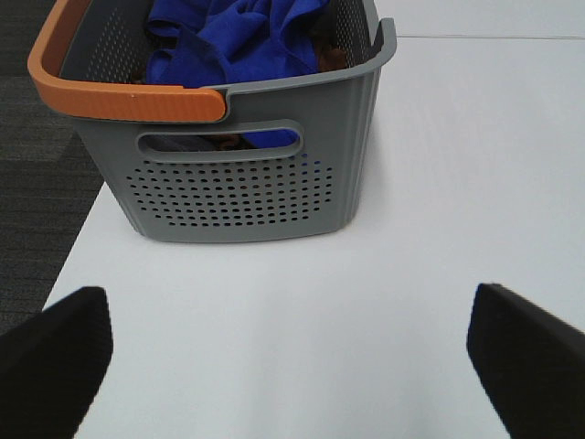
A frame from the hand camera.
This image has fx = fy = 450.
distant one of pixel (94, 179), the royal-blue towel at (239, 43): pixel (94, 179)
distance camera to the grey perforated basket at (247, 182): 37cm
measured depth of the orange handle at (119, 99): 30cm
